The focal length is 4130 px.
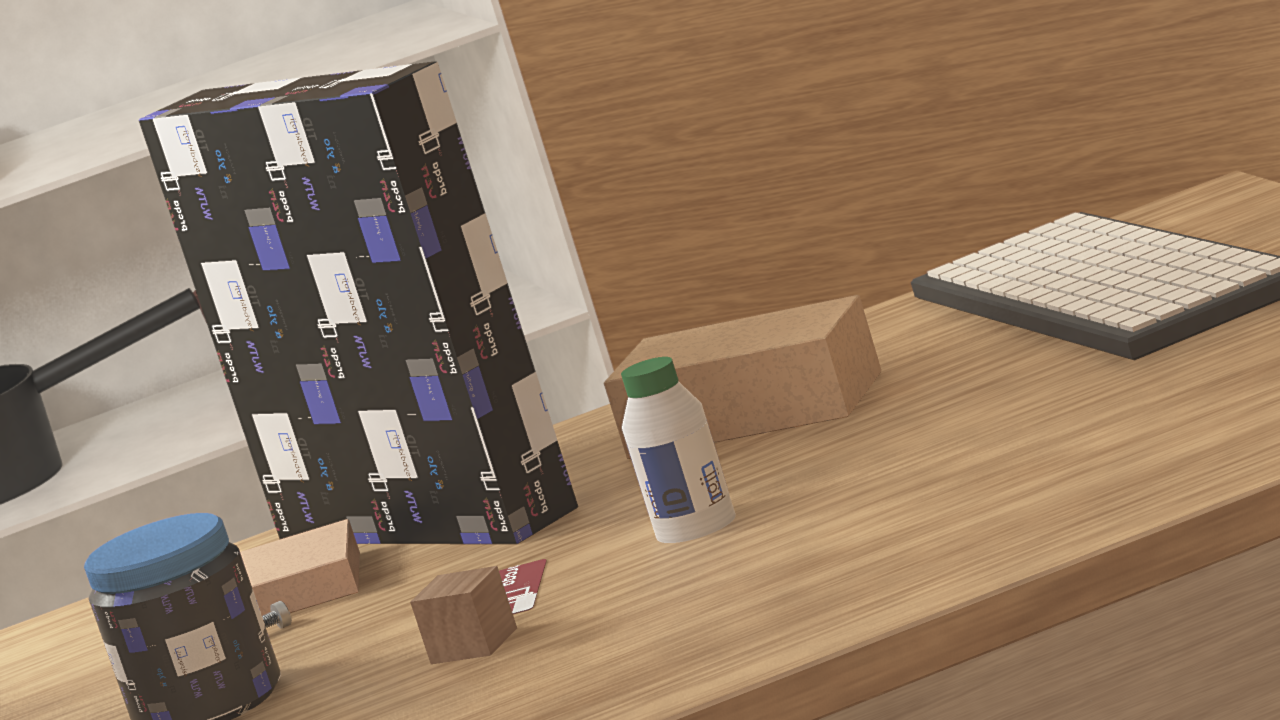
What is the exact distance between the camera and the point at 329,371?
2.460 metres

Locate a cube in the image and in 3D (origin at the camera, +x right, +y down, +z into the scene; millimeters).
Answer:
[463,615], at (-95, 137, 2219)

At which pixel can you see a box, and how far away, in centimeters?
(766, 368), 246.1 centimeters

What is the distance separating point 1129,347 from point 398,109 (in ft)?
1.455

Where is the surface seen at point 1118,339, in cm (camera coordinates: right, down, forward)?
(27.8, -1.2, 239.8)

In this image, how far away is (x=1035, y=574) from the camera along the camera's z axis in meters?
2.086

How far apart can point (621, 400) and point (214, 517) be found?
32.6 centimetres

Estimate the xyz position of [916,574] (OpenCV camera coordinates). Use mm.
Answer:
(143, 111, 2141)

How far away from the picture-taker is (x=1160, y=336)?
239.4cm

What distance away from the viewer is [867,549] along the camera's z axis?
220.5 centimetres

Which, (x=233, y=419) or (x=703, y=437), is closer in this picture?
(x=703, y=437)

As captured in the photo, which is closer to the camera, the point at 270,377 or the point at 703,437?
the point at 703,437

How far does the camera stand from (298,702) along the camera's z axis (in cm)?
224.3

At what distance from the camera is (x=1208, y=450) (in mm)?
2194

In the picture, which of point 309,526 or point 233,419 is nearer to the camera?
point 309,526

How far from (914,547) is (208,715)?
394 mm

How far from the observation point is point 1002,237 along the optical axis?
5.352m

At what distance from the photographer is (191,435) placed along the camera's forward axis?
384.4cm

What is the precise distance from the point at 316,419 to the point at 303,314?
7.0cm
